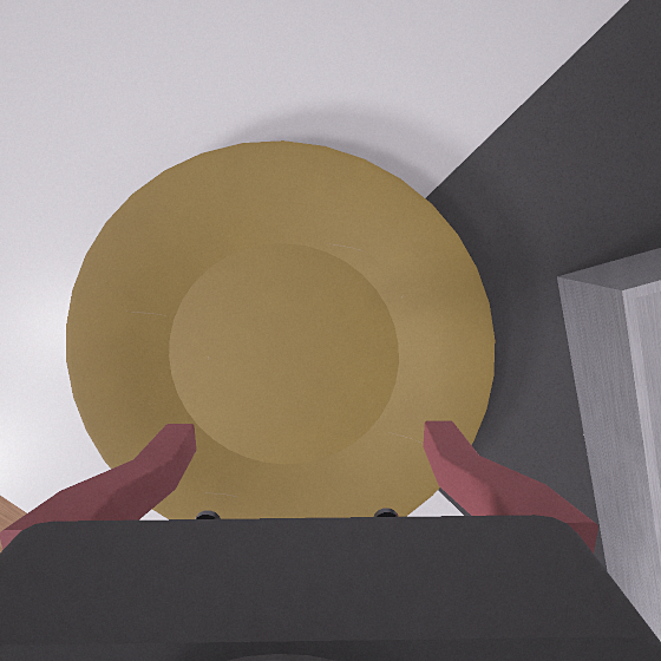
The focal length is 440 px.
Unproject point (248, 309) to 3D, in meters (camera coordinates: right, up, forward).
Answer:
(-0.046, 0.012, 0.249)

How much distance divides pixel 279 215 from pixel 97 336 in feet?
0.39

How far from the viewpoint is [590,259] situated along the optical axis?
248 mm

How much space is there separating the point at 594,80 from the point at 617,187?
56 millimetres

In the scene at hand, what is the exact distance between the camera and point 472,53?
22.5 centimetres

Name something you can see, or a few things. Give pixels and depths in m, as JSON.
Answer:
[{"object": "plate", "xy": [281, 333], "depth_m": 0.252}]

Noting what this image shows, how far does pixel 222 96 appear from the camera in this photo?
0.752 feet

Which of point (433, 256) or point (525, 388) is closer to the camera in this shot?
point (433, 256)

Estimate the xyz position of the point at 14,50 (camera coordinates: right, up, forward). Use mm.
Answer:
(-160, 142, 224)

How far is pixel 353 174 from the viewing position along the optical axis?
219mm

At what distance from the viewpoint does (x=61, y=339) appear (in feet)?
0.85

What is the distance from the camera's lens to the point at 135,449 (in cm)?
25.5

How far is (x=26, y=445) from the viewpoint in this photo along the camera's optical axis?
273 millimetres

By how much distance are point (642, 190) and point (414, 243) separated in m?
0.13

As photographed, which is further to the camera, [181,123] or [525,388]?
[525,388]

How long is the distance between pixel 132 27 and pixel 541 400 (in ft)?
0.99

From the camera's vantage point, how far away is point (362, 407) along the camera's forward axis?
26.3 centimetres
